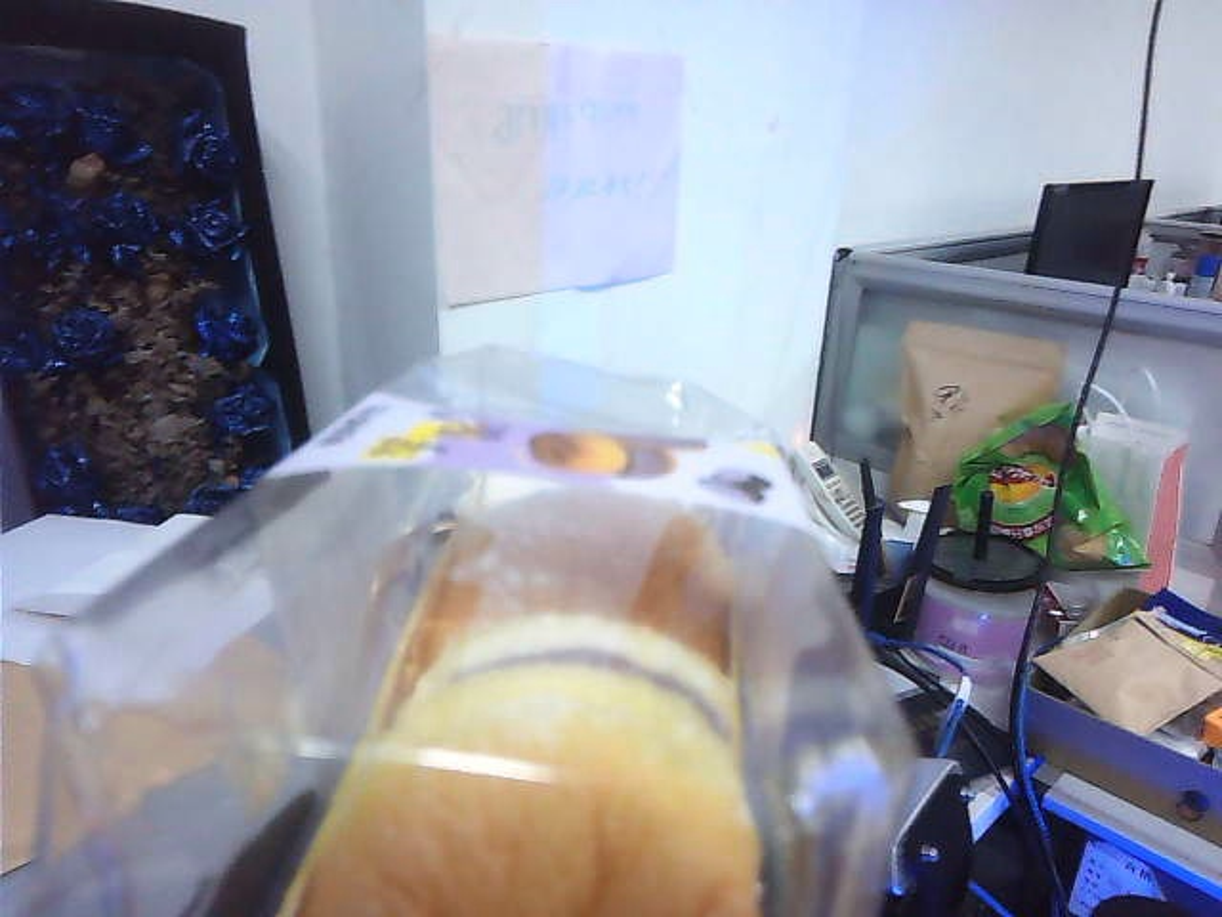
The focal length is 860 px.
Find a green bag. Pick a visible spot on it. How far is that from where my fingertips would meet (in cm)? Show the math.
Where the fingertips would meet: at (542, 808), depth ≈ 9.5 cm
Green bag: at (1016, 463), depth ≈ 105.3 cm
Forward = object depth - fingertip depth = 105.3 - 9.5 = 95.8 cm
Right of the fingertips ≈ 48.0 cm
Down from the fingertips ≈ -3.5 cm
Straight-line distance = √(forward² + right² + down²) = √(95.8² + 48.0² + (-3.5)²) = 107.2 cm
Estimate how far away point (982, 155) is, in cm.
163.2
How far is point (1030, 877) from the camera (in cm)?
79.9
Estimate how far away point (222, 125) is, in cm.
68.5
